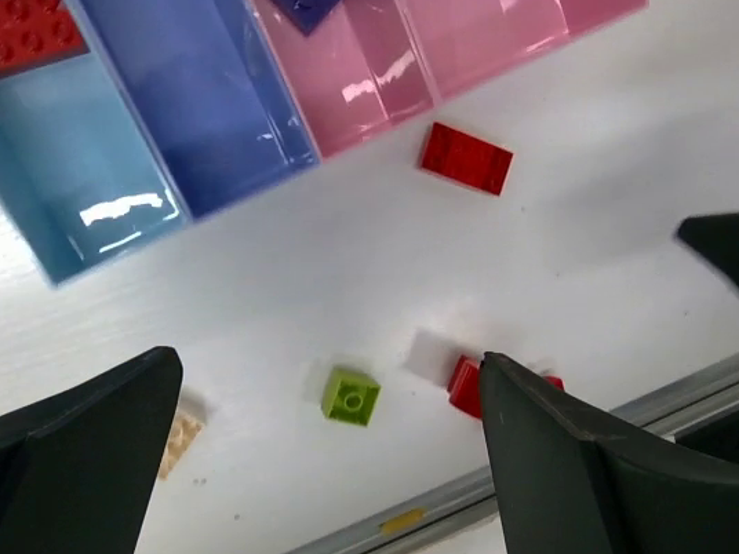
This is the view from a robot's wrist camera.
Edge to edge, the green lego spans 3.6 centimetres.
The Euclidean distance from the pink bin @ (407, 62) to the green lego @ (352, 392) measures 21.2 centimetres.
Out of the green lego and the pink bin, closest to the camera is the pink bin.
